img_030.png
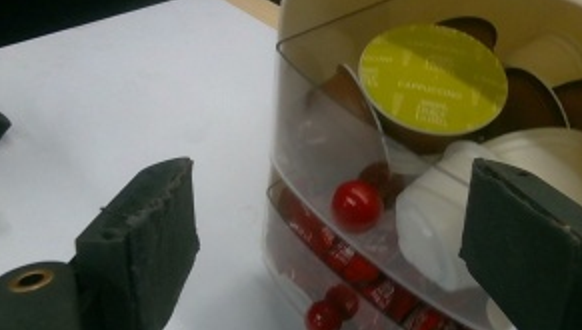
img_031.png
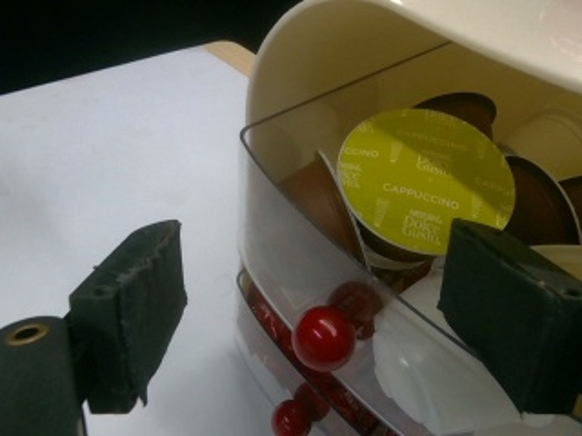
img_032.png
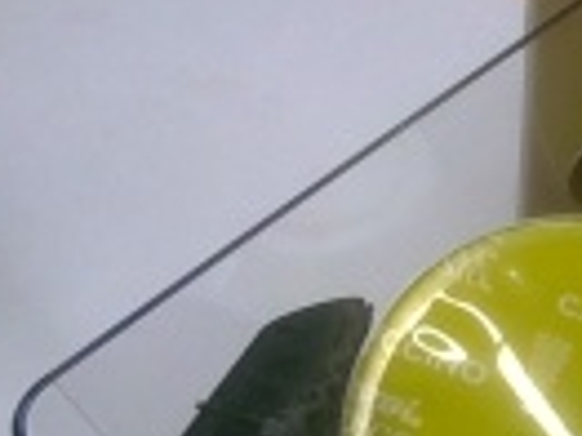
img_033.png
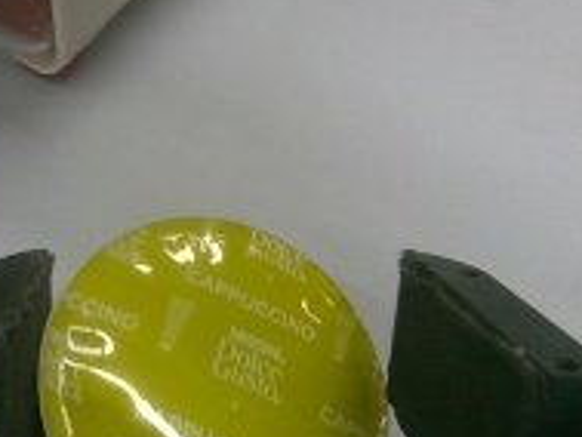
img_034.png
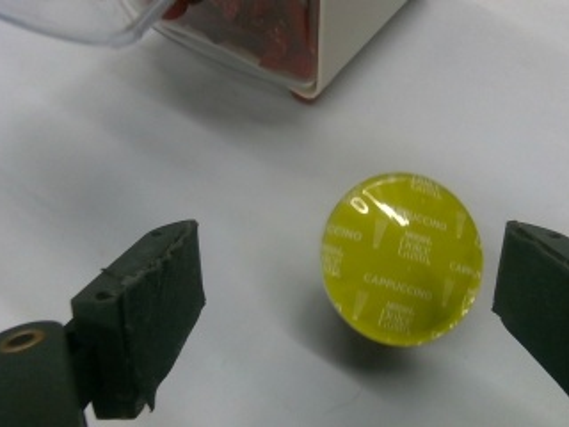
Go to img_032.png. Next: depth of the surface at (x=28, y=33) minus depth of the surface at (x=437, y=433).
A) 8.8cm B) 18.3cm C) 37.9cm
C) 37.9cm
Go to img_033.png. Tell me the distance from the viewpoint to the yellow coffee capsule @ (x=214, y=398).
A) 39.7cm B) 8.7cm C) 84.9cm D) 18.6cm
B) 8.7cm
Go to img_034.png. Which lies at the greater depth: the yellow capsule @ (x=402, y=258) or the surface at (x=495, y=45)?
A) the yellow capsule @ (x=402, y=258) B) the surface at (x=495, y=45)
B) the surface at (x=495, y=45)
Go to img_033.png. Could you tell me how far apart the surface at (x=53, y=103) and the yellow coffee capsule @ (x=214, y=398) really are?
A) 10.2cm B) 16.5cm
A) 10.2cm
